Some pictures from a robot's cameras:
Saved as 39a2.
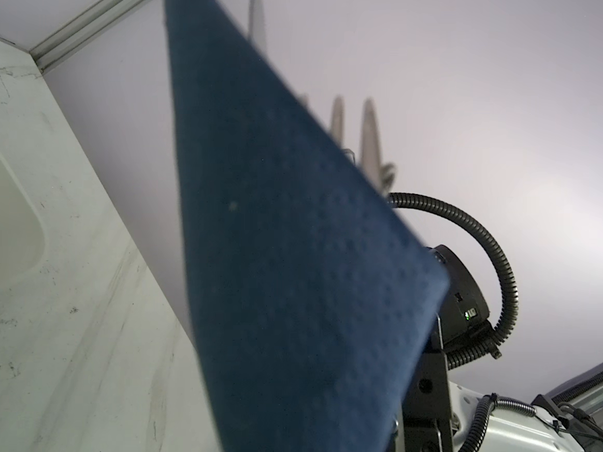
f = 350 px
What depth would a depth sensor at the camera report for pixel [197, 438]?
525 mm
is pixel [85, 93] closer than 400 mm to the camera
Nope
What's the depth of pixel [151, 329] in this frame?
541 mm
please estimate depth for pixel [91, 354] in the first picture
417 mm
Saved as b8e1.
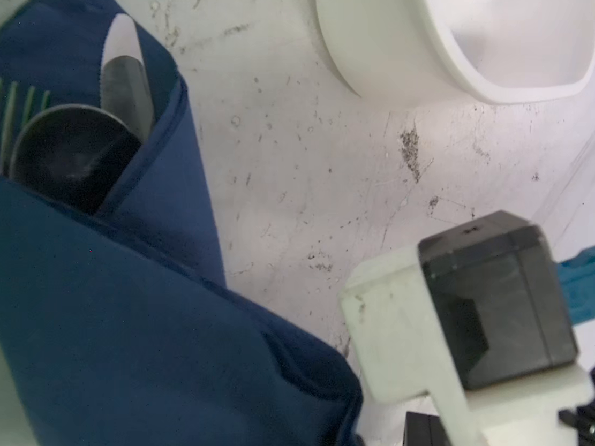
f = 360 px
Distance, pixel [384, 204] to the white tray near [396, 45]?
76 mm
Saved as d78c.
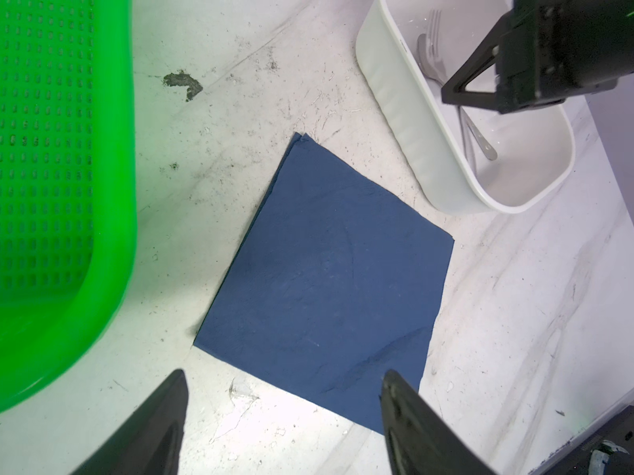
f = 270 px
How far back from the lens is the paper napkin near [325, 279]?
246 mm
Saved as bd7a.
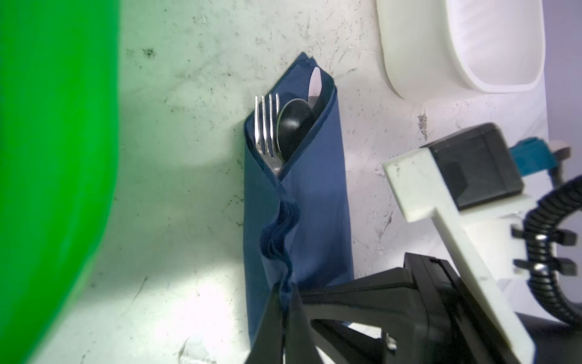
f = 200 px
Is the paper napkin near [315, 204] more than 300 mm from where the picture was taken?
Nope
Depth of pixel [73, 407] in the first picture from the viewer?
368 mm
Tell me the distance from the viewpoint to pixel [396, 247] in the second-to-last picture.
281 mm
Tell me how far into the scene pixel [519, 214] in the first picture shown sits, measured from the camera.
655 mm
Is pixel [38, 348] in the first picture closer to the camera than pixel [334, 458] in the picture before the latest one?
Nope
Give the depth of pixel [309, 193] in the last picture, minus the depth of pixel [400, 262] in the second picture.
65 mm
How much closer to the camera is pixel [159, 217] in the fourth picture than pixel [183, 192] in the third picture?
86 mm
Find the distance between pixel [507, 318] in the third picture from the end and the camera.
69 mm
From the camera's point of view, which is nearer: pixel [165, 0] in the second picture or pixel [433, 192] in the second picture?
Pixel [165, 0] in the second picture
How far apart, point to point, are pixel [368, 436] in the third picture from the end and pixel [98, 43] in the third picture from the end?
192 mm
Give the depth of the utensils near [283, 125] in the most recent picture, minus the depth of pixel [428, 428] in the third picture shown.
80 mm
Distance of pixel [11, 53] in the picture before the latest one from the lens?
174 mm
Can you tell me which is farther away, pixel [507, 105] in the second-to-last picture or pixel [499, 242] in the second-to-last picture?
Pixel [499, 242] in the second-to-last picture
